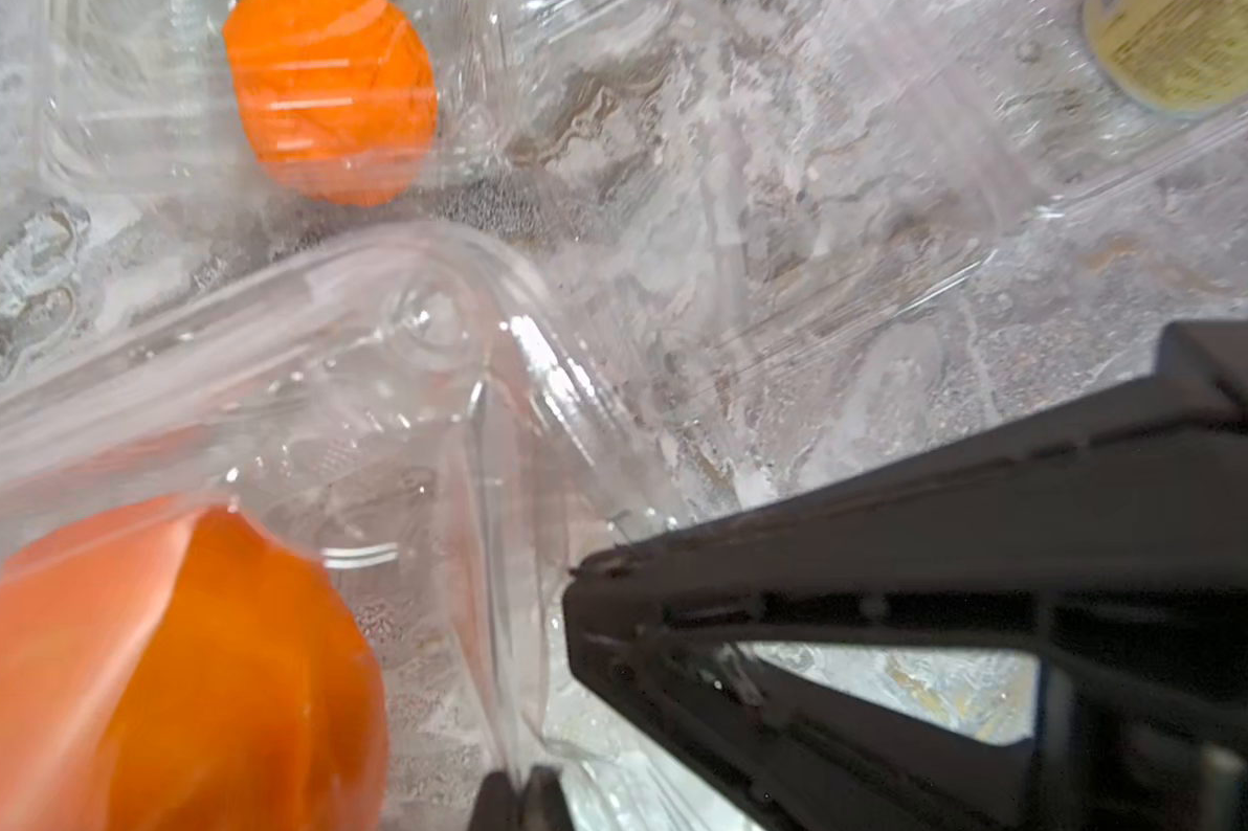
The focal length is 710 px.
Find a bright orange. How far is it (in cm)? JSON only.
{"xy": [336, 92], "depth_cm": 20.6}
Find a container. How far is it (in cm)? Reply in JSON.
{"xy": [141, 122], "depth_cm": 25.9}
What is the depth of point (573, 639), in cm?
10.4
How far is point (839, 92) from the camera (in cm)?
29.5
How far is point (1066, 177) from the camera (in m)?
0.295
